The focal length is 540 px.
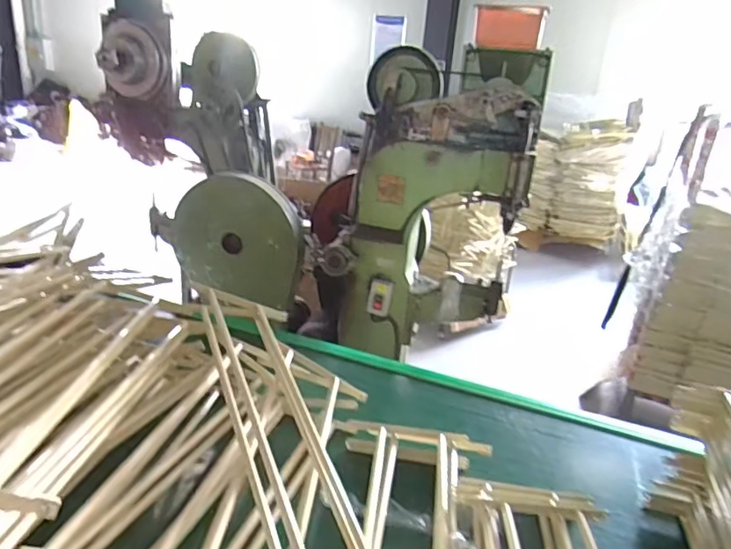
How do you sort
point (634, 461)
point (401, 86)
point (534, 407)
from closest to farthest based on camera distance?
point (634, 461), point (534, 407), point (401, 86)

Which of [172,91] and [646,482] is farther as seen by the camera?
[172,91]

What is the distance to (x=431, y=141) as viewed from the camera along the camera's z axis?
65.90 inches

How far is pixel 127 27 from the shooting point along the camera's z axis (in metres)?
1.783

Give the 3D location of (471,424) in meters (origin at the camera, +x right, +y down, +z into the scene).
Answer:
(0.245, 0.348, 1.249)

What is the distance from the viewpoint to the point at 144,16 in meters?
1.760

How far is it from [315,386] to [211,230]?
0.847 meters

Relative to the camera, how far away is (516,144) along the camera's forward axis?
1.715m

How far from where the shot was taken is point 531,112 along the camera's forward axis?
1633 mm

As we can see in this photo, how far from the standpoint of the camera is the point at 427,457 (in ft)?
3.328

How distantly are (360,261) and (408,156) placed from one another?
0.381 meters

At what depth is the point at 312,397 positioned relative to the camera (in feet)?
3.807

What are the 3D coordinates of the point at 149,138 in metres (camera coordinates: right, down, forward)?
(-0.817, -0.513, 2.021)

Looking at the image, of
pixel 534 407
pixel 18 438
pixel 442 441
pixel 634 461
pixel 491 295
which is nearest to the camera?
pixel 18 438

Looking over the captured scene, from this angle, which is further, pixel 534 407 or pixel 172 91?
pixel 172 91

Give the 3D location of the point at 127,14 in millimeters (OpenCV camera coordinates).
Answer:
(-794, -866, 1778)

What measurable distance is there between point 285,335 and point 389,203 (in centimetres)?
53.2

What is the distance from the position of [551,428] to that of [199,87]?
146.9 centimetres

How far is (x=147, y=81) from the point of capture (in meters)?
1.837

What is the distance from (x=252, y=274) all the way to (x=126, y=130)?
767 mm

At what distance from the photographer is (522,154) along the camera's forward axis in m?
1.658

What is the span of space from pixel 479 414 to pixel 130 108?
5.159ft

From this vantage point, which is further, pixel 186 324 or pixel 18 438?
pixel 186 324
